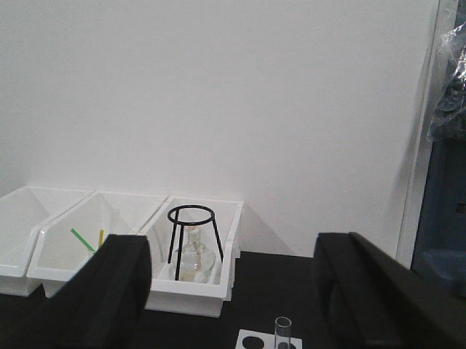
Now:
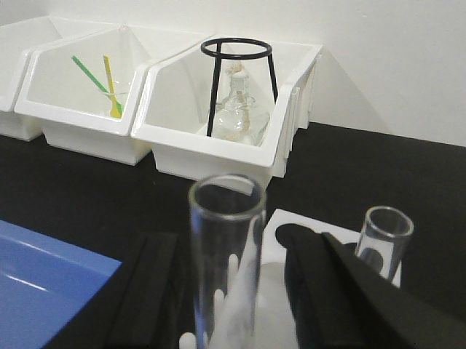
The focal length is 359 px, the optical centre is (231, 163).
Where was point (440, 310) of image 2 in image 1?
out of view
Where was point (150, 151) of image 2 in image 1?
hidden
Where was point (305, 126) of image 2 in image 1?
[239, 256]
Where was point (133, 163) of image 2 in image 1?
hidden
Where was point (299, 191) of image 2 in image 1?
[242, 309]
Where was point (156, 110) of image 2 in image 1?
hidden
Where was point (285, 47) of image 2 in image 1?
[220, 204]
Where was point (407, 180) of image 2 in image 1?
[309, 290]
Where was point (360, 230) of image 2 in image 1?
[284, 332]
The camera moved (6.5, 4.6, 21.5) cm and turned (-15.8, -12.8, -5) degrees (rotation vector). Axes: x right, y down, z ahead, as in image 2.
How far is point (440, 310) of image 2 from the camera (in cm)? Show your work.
Match in image 1: out of view, so can't triangulate
Depth by eye ≈ 27.8 cm
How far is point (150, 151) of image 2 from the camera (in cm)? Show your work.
Match in image 1: hidden, so can't triangulate
Depth by eye ≈ 45.8 cm
